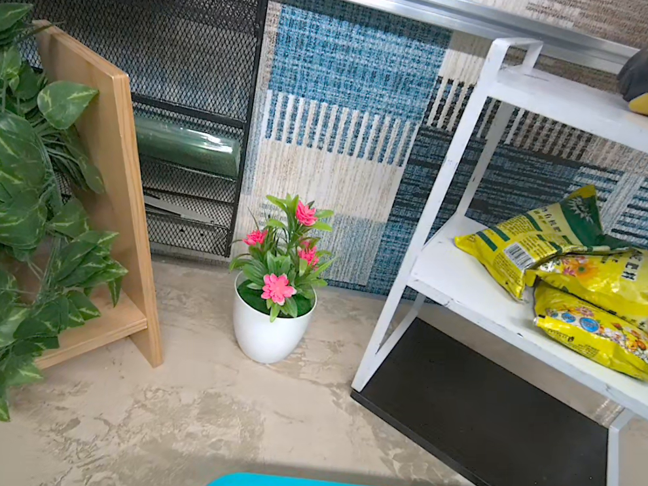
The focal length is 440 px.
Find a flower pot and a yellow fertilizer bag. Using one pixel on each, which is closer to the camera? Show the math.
Flower pot: at (268, 338), depth ≈ 50.8 cm
Yellow fertilizer bag: at (591, 331), depth ≈ 36.5 cm
Depths: 36.5 < 50.8
Closer: yellow fertilizer bag
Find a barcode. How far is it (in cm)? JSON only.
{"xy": [517, 254], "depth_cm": 43.0}
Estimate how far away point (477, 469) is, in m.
0.477
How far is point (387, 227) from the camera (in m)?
0.681
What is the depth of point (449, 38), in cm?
53.9
